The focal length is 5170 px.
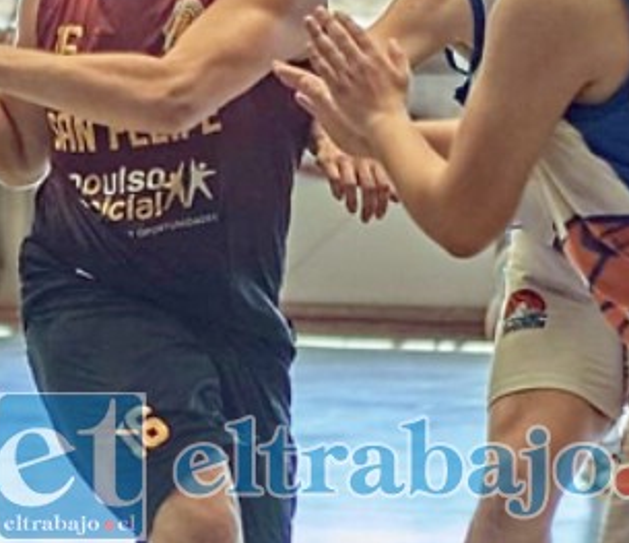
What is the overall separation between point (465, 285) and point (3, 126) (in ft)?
63.8

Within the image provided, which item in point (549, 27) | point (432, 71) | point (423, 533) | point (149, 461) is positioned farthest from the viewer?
point (432, 71)

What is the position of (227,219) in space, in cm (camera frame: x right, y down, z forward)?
(-14, -8, 844)

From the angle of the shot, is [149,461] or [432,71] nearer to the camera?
[149,461]

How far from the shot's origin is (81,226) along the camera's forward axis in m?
8.53

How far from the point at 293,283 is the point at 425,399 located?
23.4ft

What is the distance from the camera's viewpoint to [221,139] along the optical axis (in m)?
8.49

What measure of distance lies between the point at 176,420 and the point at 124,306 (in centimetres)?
37

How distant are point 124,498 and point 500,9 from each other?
1642mm

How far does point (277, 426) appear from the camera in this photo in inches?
336

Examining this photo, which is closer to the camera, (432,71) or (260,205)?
(260,205)

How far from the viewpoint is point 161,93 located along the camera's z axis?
802 cm

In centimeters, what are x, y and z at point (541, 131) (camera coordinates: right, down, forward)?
(30, -19, 687)

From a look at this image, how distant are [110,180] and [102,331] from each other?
0.26 m

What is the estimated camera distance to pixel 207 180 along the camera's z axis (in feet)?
27.7

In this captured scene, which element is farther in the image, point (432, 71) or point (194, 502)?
point (432, 71)

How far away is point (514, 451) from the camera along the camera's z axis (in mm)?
9122

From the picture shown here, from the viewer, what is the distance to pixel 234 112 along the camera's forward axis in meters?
8.52

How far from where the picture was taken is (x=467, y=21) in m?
9.22

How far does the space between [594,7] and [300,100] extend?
66 cm

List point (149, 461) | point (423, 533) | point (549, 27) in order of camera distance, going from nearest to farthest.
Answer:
point (549, 27)
point (149, 461)
point (423, 533)

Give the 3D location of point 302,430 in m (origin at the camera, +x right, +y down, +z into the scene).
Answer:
(-0.05, 0.60, 19.61)

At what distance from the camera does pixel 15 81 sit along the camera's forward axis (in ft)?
25.8
